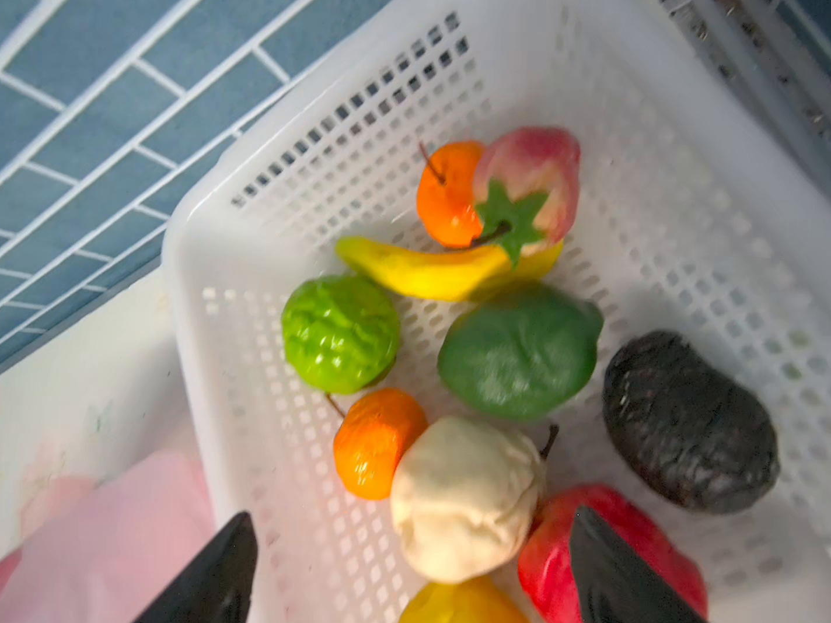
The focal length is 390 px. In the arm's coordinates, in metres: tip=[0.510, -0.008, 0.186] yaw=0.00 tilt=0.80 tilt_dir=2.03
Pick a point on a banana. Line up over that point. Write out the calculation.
Banana: at (430, 269)
Where the gripper would land: (492, 465)
Gap right in the picture ≈ -0.037 m
Gap up in the picture ≈ 0.102 m
Picture right, in the arm's axes = (cos(yaw), sin(yaw)) = (cos(0.00), sin(0.00)) = (1.000, 0.000)
Picture up, in the arm's axes = (-sin(yaw), cos(yaw)) = (0.000, 1.000)
Move = gap right × picture right + gap up × picture up = -0.037 × (1.000, 0.000) + 0.102 × (0.000, 1.000) = (-0.037, 0.102) m
New position = tip + move = (0.510, -0.008) + (-0.037, 0.102) = (0.473, 0.094) m
Distance to move = √((-0.037)² + 0.102²) = 0.109 m
Already lined up (within 0.02 m)? 0.109 ≥ 0.02, so no
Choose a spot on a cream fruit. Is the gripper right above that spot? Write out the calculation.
Cream fruit: at (467, 496)
Where the gripper would land: (492, 465)
Gap right in the picture ≈ -0.010 m
Gap up in the picture ≈ -0.011 m
Picture right, in the arm's axes = (cos(yaw), sin(yaw)) = (cos(0.00), sin(0.00)) = (1.000, 0.000)
Picture up, in the arm's axes = (-sin(yaw), cos(yaw)) = (0.000, 1.000)
Move = gap right × picture right + gap up × picture up = -0.010 × (1.000, 0.000) + (-0.011) × (0.000, 1.000) = (-0.010, -0.011) m
New position = tip + move = (0.510, -0.008) + (-0.010, -0.011) = (0.500, -0.019) m
Distance to move = √((-0.010)² + (-0.011)²) = 0.015 m
Lined up (within 0.02 m)? 0.015 < 0.02, so yes
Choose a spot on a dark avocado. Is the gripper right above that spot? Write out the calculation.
Dark avocado: at (689, 423)
Where the gripper would land: (492, 465)
Gap right in the picture ≈ 0.082 m
Gap up in the picture ≈ 0.019 m
Picture right, in the arm's axes = (cos(yaw), sin(yaw)) = (cos(0.00), sin(0.00)) = (1.000, 0.000)
Picture up, in the arm's axes = (-sin(yaw), cos(yaw)) = (0.000, 1.000)
Move = gap right × picture right + gap up × picture up = 0.082 × (1.000, 0.000) + 0.019 × (0.000, 1.000) = (0.082, 0.019) m
New position = tip + move = (0.510, -0.008) + (0.082, 0.019) = (0.592, 0.011) m
Distance to move = √(0.082² + 0.019²) = 0.084 m
Lined up (within 0.02 m)? 0.084 ≥ 0.02, so no
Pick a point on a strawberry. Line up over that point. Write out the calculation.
Strawberry: at (534, 175)
Where the gripper would land: (492, 465)
Gap right in the picture ≈ 0.031 m
Gap up in the picture ≈ 0.121 m
Picture right, in the arm's axes = (cos(yaw), sin(yaw)) = (cos(0.00), sin(0.00)) = (1.000, 0.000)
Picture up, in the arm's axes = (-sin(yaw), cos(yaw)) = (0.000, 1.000)
Move = gap right × picture right + gap up × picture up = 0.031 × (1.000, 0.000) + 0.121 × (0.000, 1.000) = (0.031, 0.121) m
New position = tip + move = (0.510, -0.008) + (0.031, 0.121) = (0.541, 0.113) m
Distance to move = √(0.031² + 0.121²) = 0.125 m
Already lined up (within 0.02 m)? 0.125 ≥ 0.02, so no
